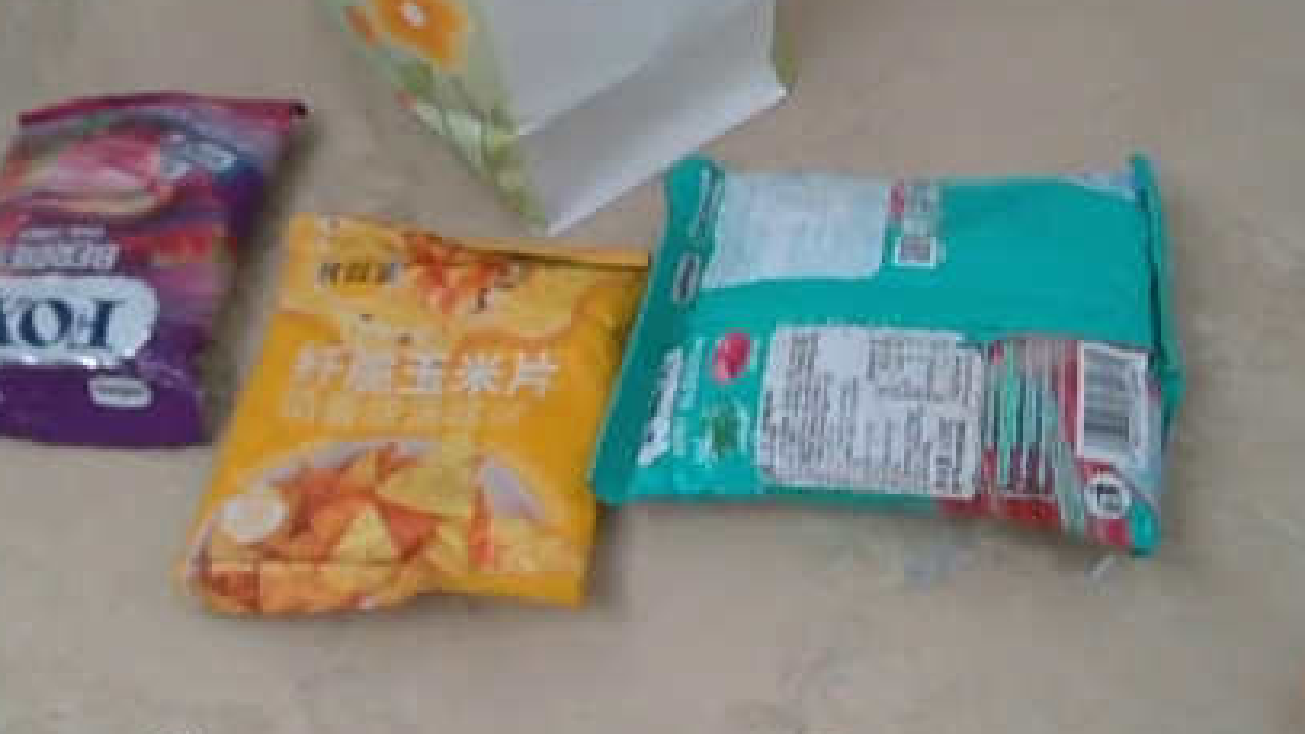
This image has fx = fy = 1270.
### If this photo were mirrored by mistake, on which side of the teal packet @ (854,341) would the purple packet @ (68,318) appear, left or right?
Right

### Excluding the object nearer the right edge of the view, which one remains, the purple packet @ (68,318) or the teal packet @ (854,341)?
The purple packet

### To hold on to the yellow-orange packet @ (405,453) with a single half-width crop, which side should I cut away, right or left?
Right

